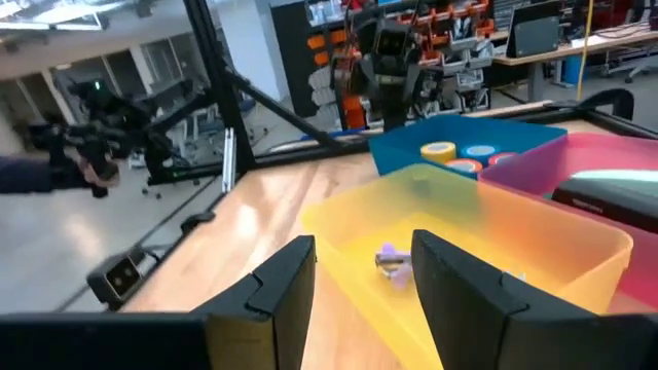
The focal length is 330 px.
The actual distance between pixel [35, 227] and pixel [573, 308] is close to 4.11 m.
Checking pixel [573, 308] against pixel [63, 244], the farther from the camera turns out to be pixel [63, 244].
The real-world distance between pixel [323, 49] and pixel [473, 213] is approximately 2.54 m.
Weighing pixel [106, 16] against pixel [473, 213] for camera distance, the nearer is pixel [473, 213].
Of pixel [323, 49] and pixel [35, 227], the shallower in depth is pixel [323, 49].
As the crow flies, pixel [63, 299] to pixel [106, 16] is 3.88 m.
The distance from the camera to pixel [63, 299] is 1.93 m.
